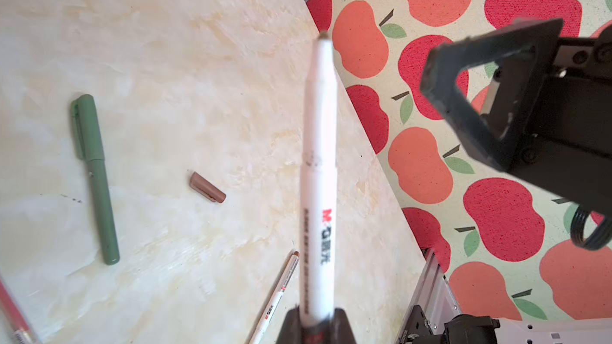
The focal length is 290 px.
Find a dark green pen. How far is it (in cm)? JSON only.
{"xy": [85, 115], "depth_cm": 24.6}
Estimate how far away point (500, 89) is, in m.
0.135
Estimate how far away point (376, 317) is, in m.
0.463
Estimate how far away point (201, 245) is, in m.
0.290
